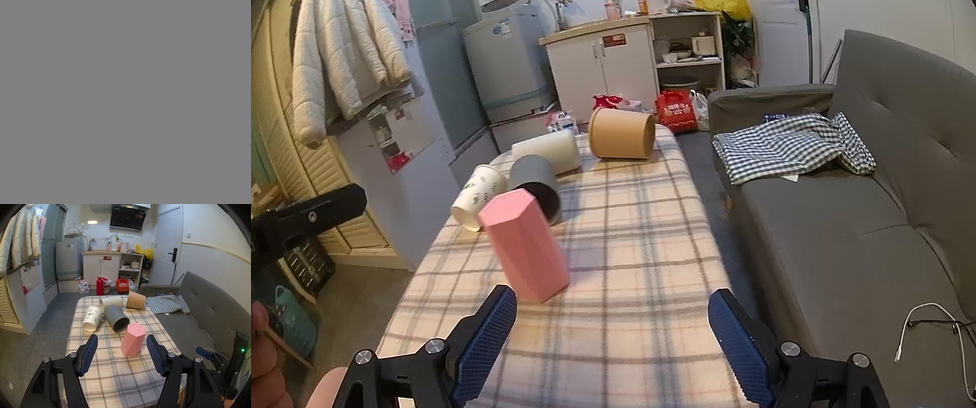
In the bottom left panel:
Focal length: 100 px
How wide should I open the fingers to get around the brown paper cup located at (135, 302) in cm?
approx. 9.0cm
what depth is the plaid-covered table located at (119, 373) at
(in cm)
approx. 23.1cm
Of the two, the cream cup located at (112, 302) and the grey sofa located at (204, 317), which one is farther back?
the grey sofa
